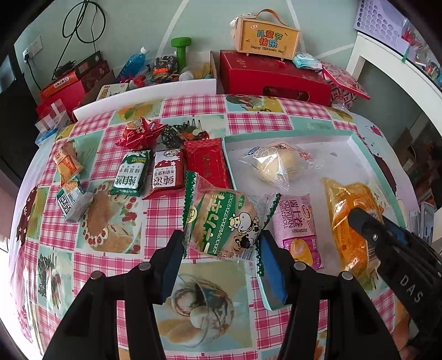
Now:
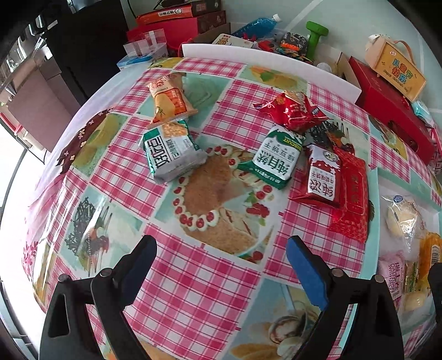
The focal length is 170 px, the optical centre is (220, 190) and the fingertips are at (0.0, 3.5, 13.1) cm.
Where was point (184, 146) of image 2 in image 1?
[76, 194]
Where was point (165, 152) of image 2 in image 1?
[68, 202]
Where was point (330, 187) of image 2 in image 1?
[171, 176]
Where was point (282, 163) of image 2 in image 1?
[131, 177]
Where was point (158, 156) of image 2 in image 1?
[65, 207]
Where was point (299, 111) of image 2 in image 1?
[136, 134]
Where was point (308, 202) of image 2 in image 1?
[158, 195]
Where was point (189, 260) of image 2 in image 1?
[100, 266]
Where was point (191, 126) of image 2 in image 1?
[83, 178]
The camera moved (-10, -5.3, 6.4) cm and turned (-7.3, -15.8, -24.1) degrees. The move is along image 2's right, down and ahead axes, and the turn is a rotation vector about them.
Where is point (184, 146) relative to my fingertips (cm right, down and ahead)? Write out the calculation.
Match in image 1: (76, 194)
Lens distortion: too large to triangulate
Estimated depth ≈ 16.6 cm
Right of the camera ≈ -3.7 cm
Down from the camera ≈ -4.5 cm
Offset = (right, down, depth) − fingertips = (-3.7, -4.5, 16.6) − (0.0, 3.5, 13.1) = (-3.7, -8.0, 3.5) cm
Is that point where the fingertips would close? no
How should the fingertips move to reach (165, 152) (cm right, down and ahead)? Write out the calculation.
Match in image 1: (68, 202)
Lens distortion: too large to triangulate
Estimated depth ≈ 16.6 cm
Right of the camera ≈ -5.7 cm
Down from the camera ≈ -3.9 cm
Offset = (right, down, depth) − fingertips = (-5.7, -3.9, 16.6) − (0.0, 3.5, 13.1) = (-5.7, -7.4, 3.5) cm
Is that point where the fingertips would close? no
